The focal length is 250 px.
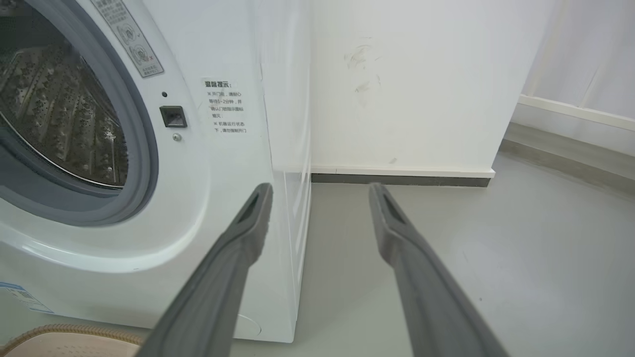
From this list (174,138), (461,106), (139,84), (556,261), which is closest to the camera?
(139,84)

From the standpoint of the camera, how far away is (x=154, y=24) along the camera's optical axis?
188 mm

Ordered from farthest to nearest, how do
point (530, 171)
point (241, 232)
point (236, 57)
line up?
point (530, 171) > point (236, 57) > point (241, 232)

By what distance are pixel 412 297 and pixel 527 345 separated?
2.156 ft

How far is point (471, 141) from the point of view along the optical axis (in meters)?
0.851

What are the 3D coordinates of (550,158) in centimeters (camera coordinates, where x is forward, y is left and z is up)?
(105.9, -105.4, 7.9)

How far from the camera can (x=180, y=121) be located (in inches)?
9.85

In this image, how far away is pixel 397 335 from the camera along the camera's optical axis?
19.98 inches

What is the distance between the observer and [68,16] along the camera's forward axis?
0.200 meters

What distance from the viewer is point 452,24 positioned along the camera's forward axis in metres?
0.681

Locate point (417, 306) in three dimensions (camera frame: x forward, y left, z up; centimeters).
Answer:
(6.5, -2.7, -3.5)

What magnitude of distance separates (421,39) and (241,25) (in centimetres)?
70.1

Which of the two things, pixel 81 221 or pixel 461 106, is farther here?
pixel 461 106

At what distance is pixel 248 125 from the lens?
0.227 m

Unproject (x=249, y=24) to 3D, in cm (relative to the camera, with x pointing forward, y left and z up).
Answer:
(18.4, 5.0, 11.5)

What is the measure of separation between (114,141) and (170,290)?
0.467m

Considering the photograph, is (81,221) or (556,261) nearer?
(81,221)

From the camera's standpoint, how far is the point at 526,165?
1073 millimetres

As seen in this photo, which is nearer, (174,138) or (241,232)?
(241,232)

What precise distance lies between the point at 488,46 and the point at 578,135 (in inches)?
36.93

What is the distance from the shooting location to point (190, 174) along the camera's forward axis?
0.287 m

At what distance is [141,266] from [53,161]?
0.257m

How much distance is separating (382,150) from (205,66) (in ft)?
2.551
